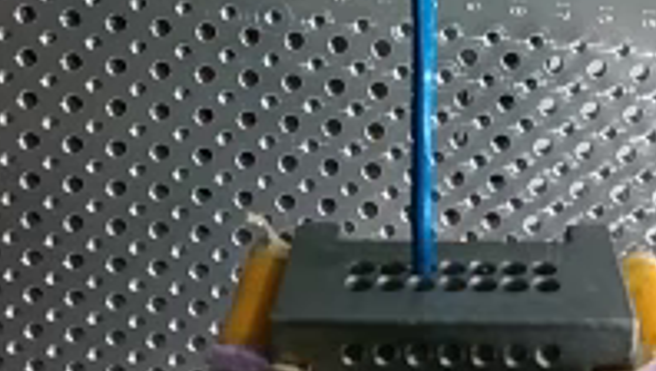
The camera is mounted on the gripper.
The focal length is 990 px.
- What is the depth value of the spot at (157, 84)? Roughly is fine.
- about 47 cm
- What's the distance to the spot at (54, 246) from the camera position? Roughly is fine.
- about 50 cm
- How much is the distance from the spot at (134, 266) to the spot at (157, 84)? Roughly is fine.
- about 9 cm
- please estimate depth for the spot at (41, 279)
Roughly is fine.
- about 51 cm
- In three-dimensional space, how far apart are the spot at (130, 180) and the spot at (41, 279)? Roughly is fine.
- about 7 cm
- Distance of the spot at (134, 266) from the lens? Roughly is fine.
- about 50 cm
